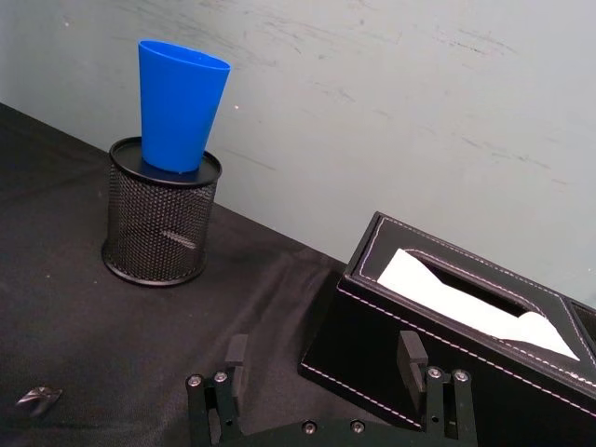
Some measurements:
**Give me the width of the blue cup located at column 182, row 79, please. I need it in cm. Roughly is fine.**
Probably around 5 cm.

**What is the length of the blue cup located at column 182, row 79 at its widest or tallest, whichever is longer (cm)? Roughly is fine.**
close to 9 cm

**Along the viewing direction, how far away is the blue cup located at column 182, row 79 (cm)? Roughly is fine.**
Estimated at 24 cm.

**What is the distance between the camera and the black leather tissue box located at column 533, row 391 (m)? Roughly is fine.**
Estimated at 0.21 m.

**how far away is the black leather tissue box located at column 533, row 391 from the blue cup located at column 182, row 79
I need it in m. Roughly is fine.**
Looks like 0.29 m.

